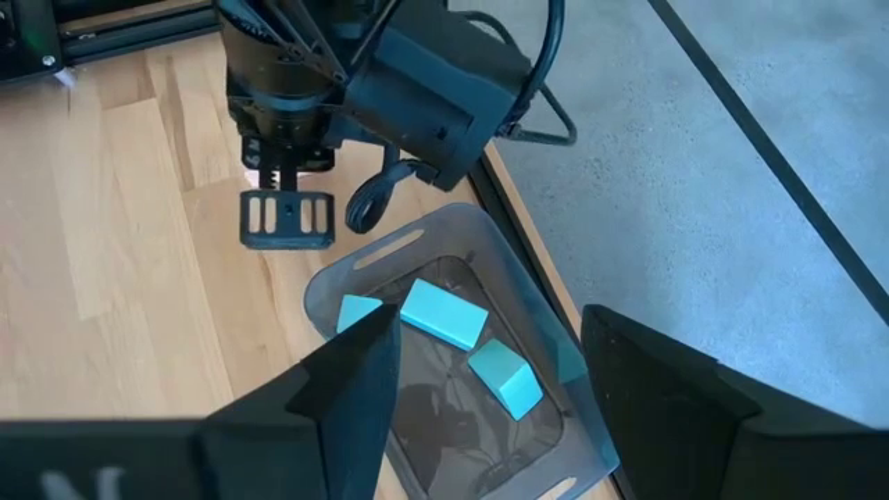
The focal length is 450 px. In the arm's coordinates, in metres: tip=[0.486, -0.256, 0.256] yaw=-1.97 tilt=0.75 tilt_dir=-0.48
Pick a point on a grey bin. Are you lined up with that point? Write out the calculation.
Grey bin: pixel (459, 375)
Spot straight below the gripper: (431, 401)
Gap right in the picture ≈ 0.022 m
Gap up in the picture ≈ 0.019 m
Picture right, in the arm's axes = (cos(yaw), sin(yaw)) = (cos(-1.97), sin(-1.97)) = (-0.389, -0.921)
Picture up, in the arm's axes = (-sin(yaw), cos(yaw)) = (0.921, -0.389)
Move = gap right · picture right + gap up · picture up = 0.022 · (-0.389, -0.921) + 0.019 · (0.921, -0.389) = (0.009, -0.028) m
Target = tip + move = (0.486, -0.256) + (0.009, -0.028) = (0.495, -0.284) m
Length of the move = √(0.009² + (-0.028)²) = 0.029 m
Lined up (within 0.02 m)? 0.029 ≥ 0.02, so no
